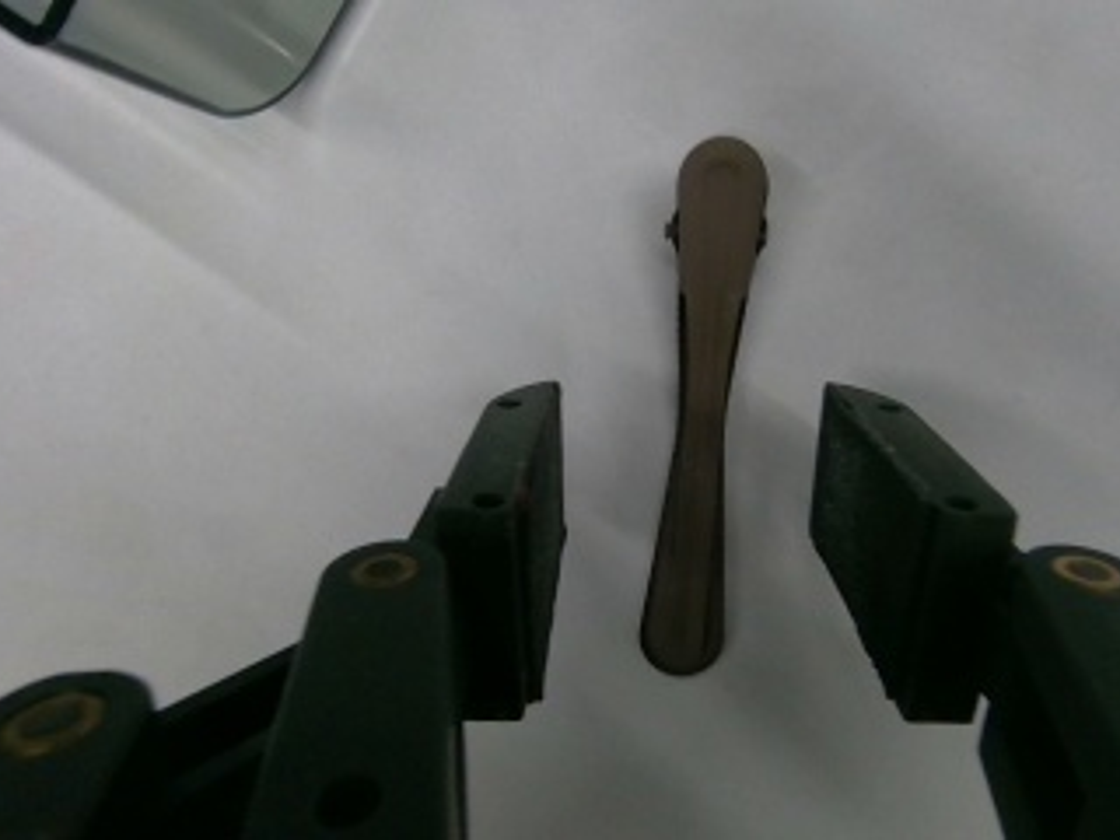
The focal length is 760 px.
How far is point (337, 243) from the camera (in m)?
0.12
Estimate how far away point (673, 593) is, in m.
0.12
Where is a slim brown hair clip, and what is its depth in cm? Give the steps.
Pixel: (701, 393)
Edge pixels: (686, 674), (724, 137)
Apparent size = √((724 − 686)² + (674 − 137)²) = 538 px
Real size ≈ 8.2 cm
Distance from the camera = focal length × real size / apparent size = 760 × 8.2 / 538 = 11.6 cm
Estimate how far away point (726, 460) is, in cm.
11.9
